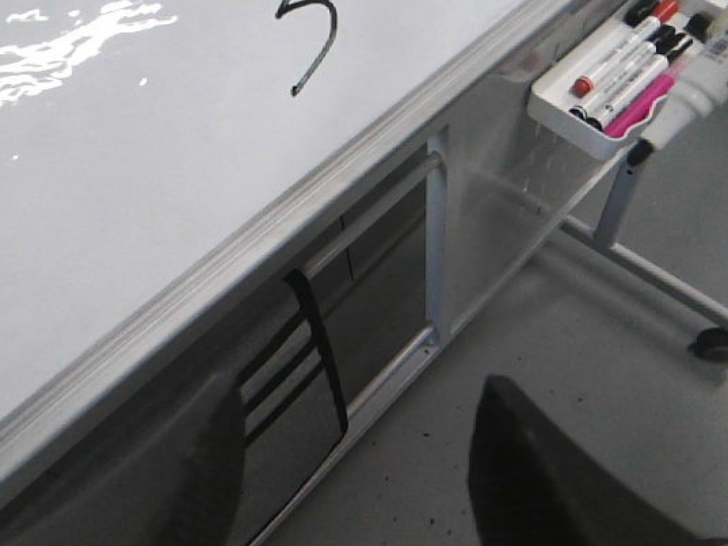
1. Could you check which is nearer to the camera, the point at [100, 344] or the point at [358, 487]?
The point at [100, 344]
2. closer to camera: the point at [715, 404] or the point at [255, 359]?
The point at [255, 359]
3. Estimate depth: the point at [689, 175]. Measure in centimetres.
133.9 cm
4. What's the distance from my viewpoint to the point at [361, 415], in centimetres?
66.8 cm
5. How far is the point at [648, 327] from me, looking through this camera, in centimetres?
117.6 cm
6. Can you measure the point at [648, 327] to the point at [715, 404], in centimetres?
15.5 cm
7. In the actual world, the point at [361, 415] is how far from the point at [689, 175], in centimetres?
99.3 cm
